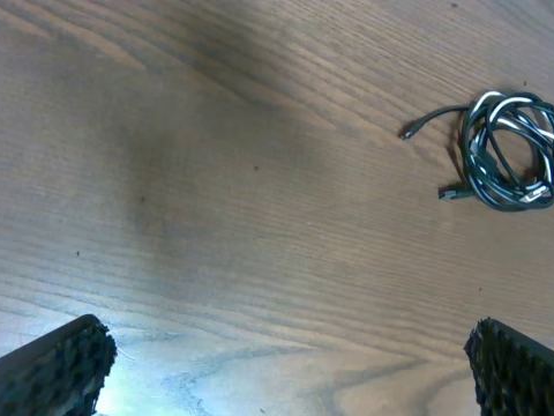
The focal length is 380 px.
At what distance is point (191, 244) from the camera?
27.6 centimetres

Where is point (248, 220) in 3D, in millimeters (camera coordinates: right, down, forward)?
(-21, 9, 291)

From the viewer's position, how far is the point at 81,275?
0.826 ft

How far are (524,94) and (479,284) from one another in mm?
197

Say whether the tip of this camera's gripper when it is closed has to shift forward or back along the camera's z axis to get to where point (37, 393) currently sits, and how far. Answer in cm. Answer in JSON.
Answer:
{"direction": "back", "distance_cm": 2.2}

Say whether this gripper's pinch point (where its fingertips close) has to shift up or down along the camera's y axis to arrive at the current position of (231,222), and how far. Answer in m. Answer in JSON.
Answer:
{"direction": "up", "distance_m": 0.023}

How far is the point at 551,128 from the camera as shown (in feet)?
1.332

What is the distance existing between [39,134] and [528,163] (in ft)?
1.480

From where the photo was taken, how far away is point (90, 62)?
26.5 centimetres

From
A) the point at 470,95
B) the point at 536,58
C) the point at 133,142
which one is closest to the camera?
the point at 133,142

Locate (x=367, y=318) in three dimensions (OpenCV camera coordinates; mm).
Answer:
(77, 94, 316)

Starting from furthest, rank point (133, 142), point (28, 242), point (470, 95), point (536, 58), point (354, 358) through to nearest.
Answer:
point (536, 58)
point (470, 95)
point (354, 358)
point (133, 142)
point (28, 242)

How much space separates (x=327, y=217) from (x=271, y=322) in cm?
9.5

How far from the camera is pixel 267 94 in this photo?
0.305 m

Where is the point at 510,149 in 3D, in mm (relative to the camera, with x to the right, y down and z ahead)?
(249, -62, 386)

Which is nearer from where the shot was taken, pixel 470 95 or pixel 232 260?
pixel 232 260

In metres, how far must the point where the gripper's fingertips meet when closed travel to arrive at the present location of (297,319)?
0.209

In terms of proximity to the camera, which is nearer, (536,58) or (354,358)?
(354,358)

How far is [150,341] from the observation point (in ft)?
0.857

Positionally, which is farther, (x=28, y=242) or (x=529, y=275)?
(x=529, y=275)

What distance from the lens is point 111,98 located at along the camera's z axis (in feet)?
0.878

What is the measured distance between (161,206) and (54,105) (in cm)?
9.6

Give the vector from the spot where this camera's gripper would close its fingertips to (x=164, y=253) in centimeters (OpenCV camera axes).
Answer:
(-8.3, -0.1, 17.4)

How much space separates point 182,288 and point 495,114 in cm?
32.9

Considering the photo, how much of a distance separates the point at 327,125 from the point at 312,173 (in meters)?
0.045

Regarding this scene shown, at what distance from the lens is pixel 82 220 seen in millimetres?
255

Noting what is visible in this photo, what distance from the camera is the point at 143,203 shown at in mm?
268
